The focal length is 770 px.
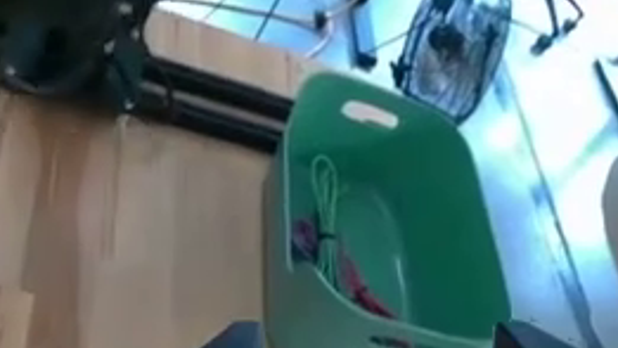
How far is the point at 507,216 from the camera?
2.620 metres

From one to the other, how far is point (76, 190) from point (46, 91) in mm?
104

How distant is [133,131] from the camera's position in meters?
0.737

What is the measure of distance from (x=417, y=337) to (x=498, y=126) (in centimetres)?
251.1

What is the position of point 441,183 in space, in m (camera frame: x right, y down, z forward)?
(0.132, 0.010, 0.763)

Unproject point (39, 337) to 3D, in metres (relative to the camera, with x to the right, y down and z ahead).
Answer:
(-0.197, 0.120, 0.556)

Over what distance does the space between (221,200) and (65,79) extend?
0.179 metres

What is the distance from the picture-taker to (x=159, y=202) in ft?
2.280

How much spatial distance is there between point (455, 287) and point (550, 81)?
292.2 cm

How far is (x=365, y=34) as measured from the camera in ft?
9.046

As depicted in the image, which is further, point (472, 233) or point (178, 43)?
point (178, 43)

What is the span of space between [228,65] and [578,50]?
323.7 cm

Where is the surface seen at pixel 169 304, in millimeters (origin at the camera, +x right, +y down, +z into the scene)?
(-115, 108, 627)

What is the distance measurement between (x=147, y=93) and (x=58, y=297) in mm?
246

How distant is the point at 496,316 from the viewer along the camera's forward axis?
2.082 feet

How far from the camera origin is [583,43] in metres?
3.772

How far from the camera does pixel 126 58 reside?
0.727m

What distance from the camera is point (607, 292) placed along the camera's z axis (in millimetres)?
2574

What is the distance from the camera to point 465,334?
26.08 inches

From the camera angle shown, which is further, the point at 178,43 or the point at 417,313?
the point at 178,43
